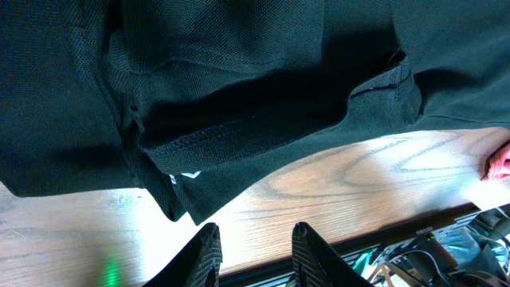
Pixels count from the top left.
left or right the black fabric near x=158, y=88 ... Left
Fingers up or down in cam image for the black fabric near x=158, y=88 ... Up
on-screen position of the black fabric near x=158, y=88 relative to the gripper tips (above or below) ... Above
